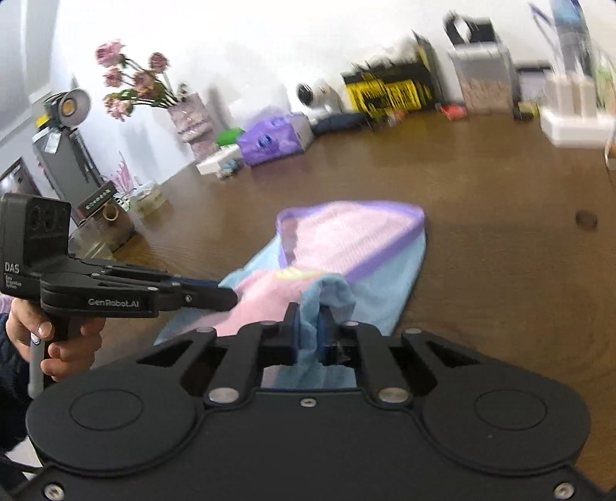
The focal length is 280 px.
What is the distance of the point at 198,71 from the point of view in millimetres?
834

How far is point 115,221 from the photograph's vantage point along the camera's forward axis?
0.511 m

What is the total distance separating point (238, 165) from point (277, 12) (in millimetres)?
422

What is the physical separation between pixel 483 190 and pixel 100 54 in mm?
897

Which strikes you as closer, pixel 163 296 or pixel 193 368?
pixel 193 368

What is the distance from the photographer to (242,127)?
56.8 centimetres

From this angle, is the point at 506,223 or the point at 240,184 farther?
the point at 240,184

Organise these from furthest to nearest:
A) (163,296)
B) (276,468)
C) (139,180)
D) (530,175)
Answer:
(139,180) → (530,175) → (163,296) → (276,468)

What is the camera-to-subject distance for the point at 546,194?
0.646 feet

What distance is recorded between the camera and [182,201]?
605 mm

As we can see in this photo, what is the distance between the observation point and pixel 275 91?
51.0 centimetres

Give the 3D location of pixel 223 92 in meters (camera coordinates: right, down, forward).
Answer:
(-0.285, -0.504, 0.847)

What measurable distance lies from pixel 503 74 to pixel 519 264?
392 mm

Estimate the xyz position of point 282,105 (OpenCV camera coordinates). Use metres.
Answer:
(-0.051, -0.269, 0.523)

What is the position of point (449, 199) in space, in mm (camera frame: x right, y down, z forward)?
(134, -42, 250)

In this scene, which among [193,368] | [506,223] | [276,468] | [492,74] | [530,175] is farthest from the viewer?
[492,74]

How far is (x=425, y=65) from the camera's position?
0.430 meters

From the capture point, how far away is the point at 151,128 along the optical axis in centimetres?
127.7

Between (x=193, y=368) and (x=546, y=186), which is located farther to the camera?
(x=546, y=186)

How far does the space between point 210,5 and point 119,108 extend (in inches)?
17.40

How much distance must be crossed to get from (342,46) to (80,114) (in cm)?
116.5

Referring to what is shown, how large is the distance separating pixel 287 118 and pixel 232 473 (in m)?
0.563

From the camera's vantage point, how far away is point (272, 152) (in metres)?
0.553
